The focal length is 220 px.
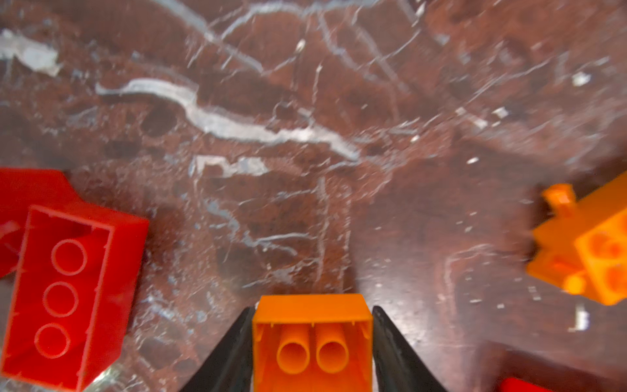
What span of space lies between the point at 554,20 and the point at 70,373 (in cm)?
25.8

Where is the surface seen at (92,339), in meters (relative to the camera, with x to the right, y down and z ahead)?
(-0.085, 0.052, 0.085)

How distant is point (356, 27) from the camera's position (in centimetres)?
10.4

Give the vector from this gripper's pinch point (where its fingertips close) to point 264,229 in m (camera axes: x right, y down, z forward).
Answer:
(-0.023, -0.035, 0.014)

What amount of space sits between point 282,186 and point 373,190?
0.045 metres

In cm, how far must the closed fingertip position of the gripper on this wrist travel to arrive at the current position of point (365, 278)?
3.4

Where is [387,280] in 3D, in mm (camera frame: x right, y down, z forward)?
(38, 40, 110)

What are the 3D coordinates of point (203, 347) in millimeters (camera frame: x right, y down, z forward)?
(-55, 71, 110)

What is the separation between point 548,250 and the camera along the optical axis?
0.107 meters

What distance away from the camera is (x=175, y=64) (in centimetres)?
10.3

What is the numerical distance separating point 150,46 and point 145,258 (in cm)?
9.4

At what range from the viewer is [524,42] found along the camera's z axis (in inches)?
4.18

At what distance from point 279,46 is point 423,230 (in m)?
0.108

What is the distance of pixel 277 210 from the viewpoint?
0.107m

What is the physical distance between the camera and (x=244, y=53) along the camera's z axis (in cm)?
10.3

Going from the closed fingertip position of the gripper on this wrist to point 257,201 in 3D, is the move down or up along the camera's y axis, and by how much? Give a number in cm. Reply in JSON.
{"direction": "up", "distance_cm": 4.8}

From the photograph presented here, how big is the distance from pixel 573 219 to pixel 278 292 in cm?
14.2

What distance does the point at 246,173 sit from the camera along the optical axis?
10.6cm

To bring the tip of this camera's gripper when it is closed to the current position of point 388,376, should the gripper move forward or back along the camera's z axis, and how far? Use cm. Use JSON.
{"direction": "back", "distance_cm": 2.0}

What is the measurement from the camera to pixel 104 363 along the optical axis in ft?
0.310

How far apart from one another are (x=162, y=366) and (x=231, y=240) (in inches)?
2.72

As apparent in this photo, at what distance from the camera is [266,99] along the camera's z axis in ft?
0.343
